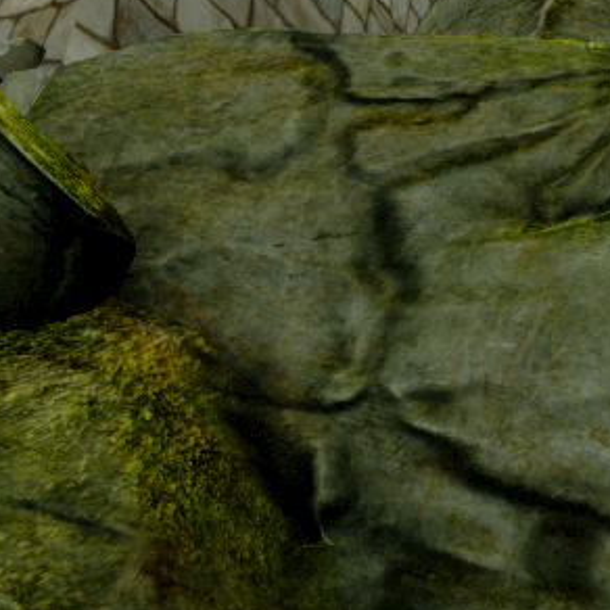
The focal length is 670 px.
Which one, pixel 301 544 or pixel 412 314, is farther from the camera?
pixel 412 314

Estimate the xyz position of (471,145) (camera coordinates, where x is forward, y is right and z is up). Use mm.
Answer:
(1647, 404, 368)

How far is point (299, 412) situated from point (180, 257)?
52 cm

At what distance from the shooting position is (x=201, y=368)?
4.94ft

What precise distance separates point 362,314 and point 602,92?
0.78 metres

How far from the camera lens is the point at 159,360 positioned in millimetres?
1468

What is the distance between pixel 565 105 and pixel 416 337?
728 millimetres

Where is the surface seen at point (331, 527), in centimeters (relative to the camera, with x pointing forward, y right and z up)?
(130, 5, -45)

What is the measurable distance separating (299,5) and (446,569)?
4.92 m

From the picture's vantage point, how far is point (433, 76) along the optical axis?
1839 millimetres

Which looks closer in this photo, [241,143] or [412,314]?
[412,314]

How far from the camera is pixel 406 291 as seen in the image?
1.47 m

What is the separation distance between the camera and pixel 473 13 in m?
3.04

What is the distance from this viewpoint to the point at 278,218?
1.70 m

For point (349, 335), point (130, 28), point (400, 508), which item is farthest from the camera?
point (130, 28)

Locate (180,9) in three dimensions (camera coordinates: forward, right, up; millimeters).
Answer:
(4271, -667, 1623)

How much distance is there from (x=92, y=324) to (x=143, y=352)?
165 millimetres

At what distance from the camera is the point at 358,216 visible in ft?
5.39

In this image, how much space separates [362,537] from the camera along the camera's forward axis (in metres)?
1.22

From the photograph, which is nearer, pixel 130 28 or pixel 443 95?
pixel 443 95

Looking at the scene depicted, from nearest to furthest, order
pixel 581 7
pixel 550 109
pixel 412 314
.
pixel 412 314 → pixel 550 109 → pixel 581 7

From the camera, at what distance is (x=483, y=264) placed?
1369 mm

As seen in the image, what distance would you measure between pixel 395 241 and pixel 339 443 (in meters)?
0.50
